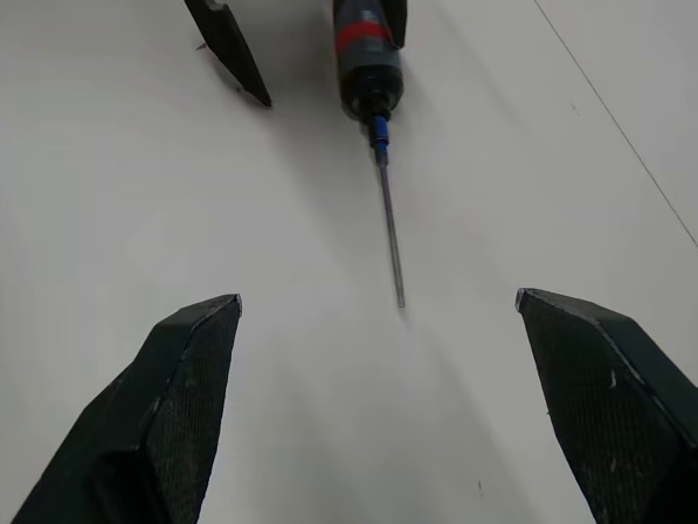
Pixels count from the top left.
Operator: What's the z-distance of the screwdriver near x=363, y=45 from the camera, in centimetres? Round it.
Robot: 24 cm.
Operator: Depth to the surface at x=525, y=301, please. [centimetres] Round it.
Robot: 10 cm.
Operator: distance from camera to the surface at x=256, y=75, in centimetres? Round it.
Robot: 23 cm.
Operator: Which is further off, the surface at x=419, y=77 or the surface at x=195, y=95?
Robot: The surface at x=419, y=77.
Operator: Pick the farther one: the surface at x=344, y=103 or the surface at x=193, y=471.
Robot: The surface at x=344, y=103.
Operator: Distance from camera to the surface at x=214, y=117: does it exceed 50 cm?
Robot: Nope.
